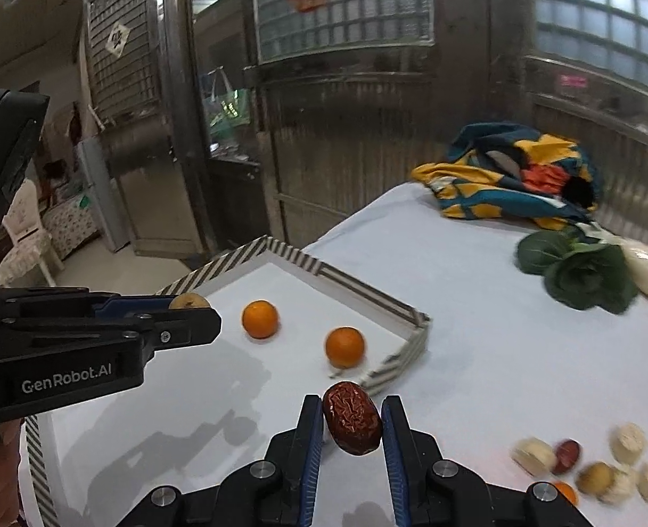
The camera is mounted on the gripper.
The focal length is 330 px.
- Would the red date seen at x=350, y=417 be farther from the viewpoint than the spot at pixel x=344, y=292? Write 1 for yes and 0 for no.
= 0
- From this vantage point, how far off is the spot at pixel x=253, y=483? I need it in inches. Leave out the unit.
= 2.6
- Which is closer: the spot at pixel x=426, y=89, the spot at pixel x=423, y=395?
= spot at pixel x=423, y=395
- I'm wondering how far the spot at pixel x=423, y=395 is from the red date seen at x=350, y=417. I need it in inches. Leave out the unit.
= 5.7
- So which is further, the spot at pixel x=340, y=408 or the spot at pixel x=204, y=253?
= spot at pixel x=204, y=253
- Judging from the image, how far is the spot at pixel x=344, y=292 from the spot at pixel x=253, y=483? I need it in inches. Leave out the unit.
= 9.9
